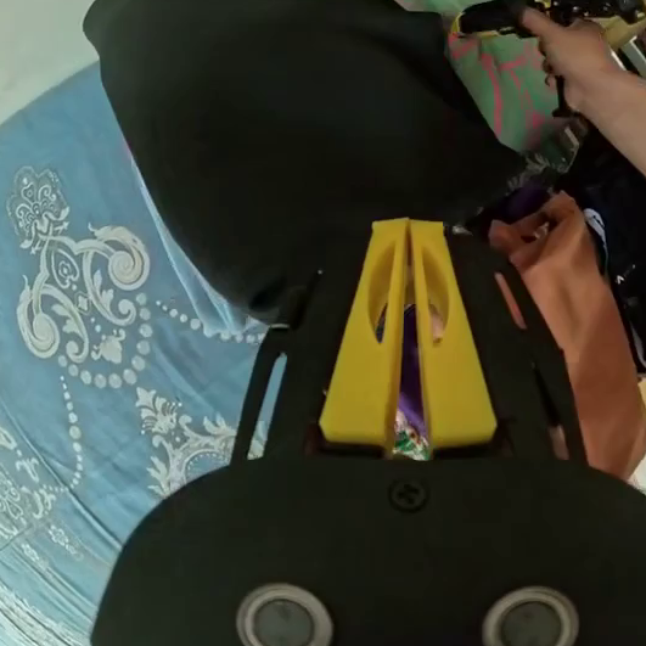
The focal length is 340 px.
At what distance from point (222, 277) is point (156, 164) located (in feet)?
0.518

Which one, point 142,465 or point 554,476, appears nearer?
point 554,476

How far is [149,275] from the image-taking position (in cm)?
64.8

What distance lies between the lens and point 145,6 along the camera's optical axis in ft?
1.002

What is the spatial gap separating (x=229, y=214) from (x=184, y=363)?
44.0cm

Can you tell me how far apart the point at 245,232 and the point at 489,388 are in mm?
291

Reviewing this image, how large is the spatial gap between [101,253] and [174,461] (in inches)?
16.99

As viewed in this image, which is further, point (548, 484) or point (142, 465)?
point (142, 465)

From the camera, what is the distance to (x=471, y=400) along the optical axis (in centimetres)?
6.9

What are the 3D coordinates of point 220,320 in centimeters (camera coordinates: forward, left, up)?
(54.8, 16.3, -0.1)

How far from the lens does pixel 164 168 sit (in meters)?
0.338

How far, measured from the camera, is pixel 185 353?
0.675 metres

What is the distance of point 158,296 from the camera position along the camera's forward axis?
65.5 cm

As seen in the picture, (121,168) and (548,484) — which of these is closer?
(548,484)

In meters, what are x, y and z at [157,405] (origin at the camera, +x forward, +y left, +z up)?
(0.668, 0.336, -0.177)

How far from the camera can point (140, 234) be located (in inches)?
25.02

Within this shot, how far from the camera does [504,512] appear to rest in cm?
4.8

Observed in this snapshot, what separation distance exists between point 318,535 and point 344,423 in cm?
2.4

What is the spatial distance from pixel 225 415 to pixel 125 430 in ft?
0.713

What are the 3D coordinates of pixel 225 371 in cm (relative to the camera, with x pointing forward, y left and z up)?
(69.1, 19.5, -10.1)

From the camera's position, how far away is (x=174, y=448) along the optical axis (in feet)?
2.218
